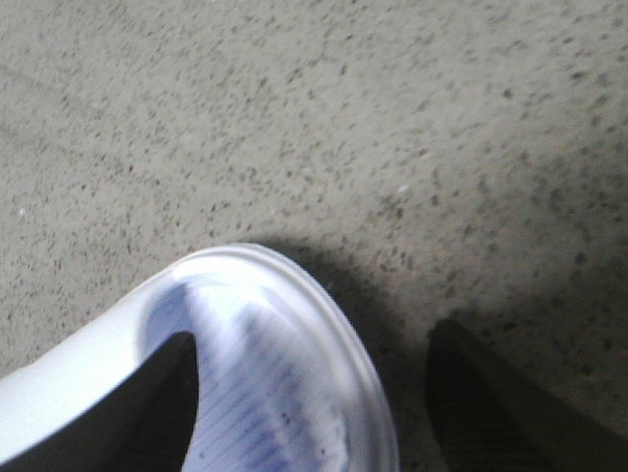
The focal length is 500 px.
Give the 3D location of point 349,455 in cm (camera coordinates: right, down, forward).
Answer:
(0.9, 5.3, 12.4)

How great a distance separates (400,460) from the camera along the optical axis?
0.435ft

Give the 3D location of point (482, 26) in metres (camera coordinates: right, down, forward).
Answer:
(0.048, -0.059, 0.144)

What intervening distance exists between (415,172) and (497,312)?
0.148 feet

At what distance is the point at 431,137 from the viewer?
5.73 inches

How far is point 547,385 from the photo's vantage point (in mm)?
118

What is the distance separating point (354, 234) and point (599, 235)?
0.064 meters

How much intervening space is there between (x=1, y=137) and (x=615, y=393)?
31.2 centimetres

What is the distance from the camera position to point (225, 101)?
7.69 inches

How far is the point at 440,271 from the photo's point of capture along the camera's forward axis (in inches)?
5.37

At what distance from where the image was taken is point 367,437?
0.405 feet

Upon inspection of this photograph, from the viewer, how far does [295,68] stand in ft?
0.587

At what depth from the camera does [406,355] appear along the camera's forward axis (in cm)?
13.7

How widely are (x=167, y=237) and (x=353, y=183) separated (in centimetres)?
8.2

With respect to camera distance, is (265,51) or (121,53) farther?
(121,53)

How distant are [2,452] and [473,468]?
0.122m

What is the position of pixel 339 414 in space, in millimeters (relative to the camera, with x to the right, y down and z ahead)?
(6, 45, 128)

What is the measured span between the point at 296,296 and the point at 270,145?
0.063 m

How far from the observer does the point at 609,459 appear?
6.4cm

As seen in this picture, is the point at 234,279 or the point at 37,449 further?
the point at 234,279

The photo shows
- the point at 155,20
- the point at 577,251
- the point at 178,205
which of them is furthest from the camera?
the point at 155,20

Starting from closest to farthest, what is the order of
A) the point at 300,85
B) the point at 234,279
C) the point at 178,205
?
1. the point at 234,279
2. the point at 300,85
3. the point at 178,205

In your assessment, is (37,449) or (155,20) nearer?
(37,449)
